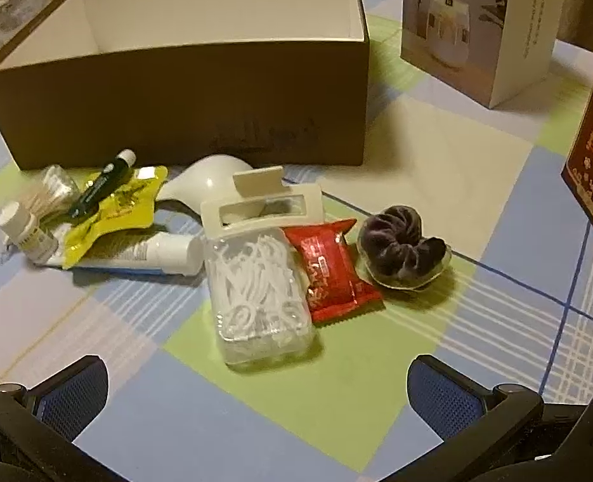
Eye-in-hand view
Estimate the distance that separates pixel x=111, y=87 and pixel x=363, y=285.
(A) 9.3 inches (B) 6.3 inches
(A) 9.3 inches
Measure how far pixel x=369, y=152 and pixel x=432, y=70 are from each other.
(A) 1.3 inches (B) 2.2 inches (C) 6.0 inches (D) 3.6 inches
(C) 6.0 inches
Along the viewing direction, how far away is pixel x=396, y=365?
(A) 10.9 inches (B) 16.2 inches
(A) 10.9 inches
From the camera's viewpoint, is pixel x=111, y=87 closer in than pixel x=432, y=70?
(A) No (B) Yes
(B) Yes
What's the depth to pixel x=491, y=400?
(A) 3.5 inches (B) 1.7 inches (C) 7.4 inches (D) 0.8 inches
(A) 3.5 inches
